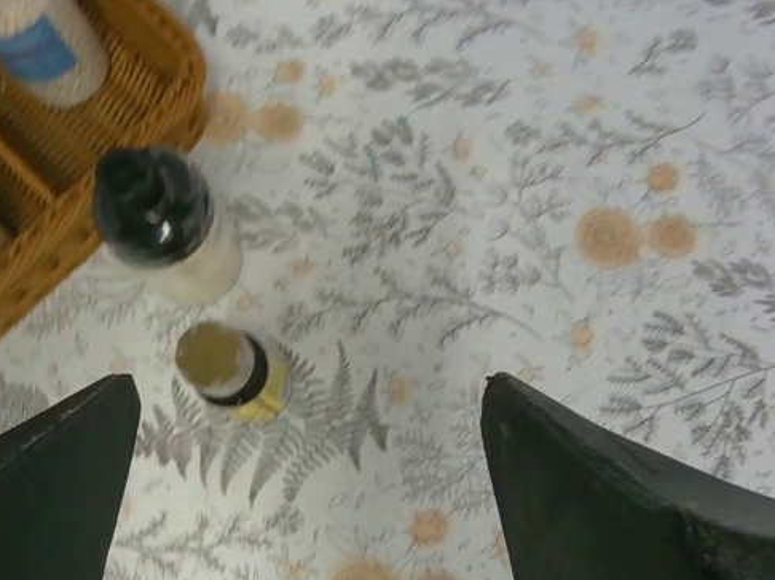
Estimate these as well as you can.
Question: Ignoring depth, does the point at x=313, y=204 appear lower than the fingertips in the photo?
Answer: no

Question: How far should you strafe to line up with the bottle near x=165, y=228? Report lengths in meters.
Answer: 0.068 m to the left

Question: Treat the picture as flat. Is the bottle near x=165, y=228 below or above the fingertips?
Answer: above

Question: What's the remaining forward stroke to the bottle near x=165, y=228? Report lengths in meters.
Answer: approximately 0.153 m

